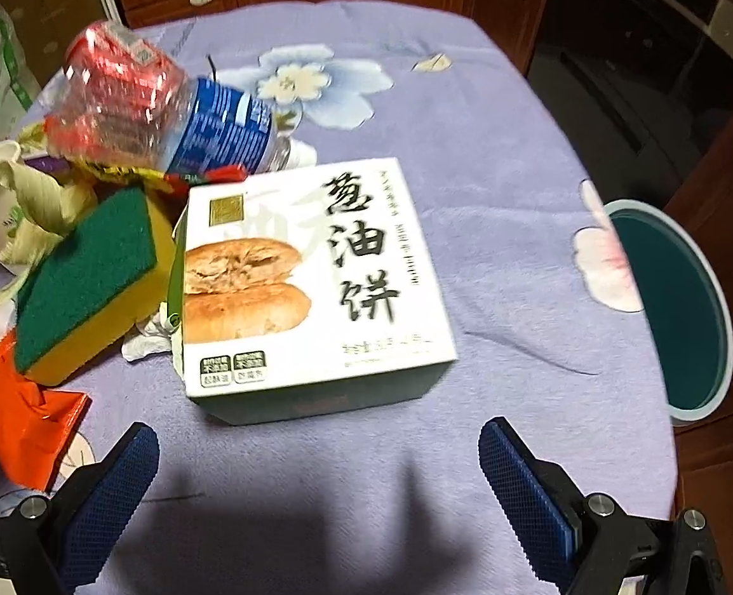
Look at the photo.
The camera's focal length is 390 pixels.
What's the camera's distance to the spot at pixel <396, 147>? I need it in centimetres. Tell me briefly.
Estimated at 27.0 cm.
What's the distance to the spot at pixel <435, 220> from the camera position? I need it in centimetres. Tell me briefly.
That's 23.9 cm.
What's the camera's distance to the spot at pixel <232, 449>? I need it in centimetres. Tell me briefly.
I'd say 16.8 cm.
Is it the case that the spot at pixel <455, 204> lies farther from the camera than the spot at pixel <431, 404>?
yes
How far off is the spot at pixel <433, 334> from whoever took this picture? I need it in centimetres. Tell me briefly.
The spot at pixel <433, 334> sits about 13.4 cm away.
